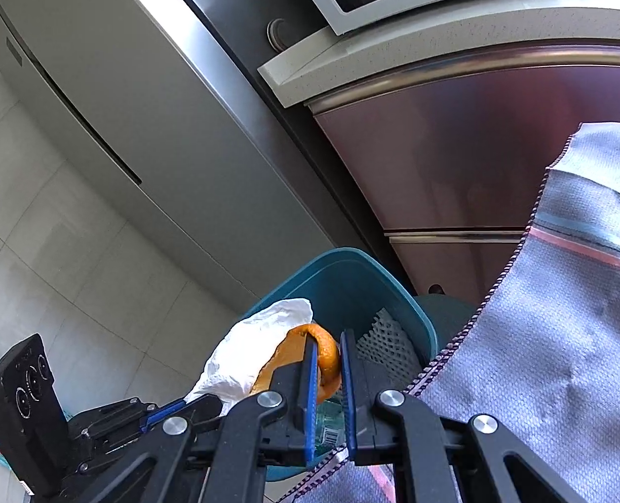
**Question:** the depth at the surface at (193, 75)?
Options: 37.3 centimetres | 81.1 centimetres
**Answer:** 37.3 centimetres

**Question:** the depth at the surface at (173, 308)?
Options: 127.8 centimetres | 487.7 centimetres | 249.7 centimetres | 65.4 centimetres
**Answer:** 127.8 centimetres

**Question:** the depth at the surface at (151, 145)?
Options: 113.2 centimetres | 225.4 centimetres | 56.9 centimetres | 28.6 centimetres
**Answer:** 56.9 centimetres

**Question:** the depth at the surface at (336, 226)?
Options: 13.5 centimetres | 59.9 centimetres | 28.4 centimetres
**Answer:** 59.9 centimetres

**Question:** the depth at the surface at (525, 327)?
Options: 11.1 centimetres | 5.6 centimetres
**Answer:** 11.1 centimetres

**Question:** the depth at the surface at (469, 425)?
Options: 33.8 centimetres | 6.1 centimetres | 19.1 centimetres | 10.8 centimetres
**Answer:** 6.1 centimetres

